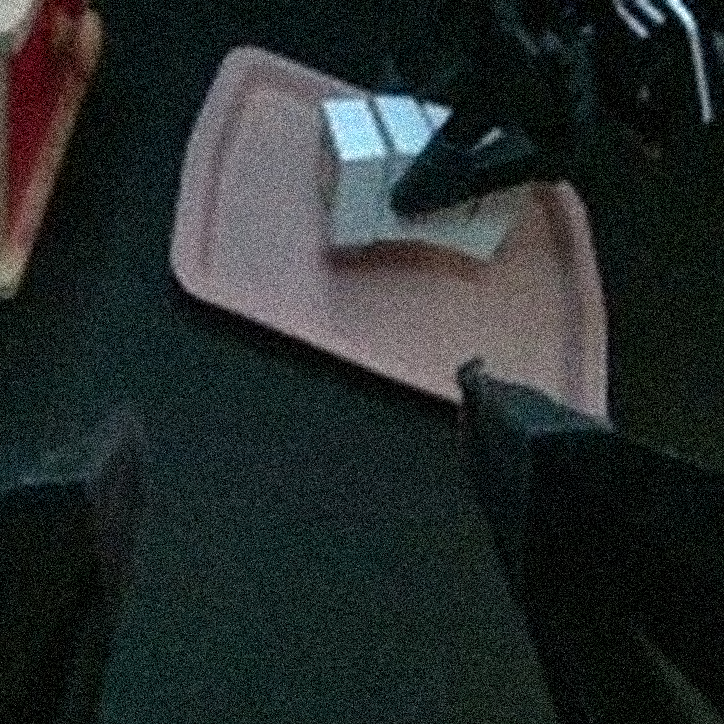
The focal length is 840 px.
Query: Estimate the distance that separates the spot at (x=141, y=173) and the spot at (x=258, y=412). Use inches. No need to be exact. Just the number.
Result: 5
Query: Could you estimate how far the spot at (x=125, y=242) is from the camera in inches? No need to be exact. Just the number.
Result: 15
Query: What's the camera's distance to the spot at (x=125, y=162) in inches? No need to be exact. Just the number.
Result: 16
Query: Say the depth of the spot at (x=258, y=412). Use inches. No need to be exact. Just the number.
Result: 15
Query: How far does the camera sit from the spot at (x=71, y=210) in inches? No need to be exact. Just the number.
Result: 15
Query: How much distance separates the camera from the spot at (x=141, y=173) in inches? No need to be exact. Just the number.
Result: 16
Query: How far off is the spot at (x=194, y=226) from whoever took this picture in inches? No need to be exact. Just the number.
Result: 16
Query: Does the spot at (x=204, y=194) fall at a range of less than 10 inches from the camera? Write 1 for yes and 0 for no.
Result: 0
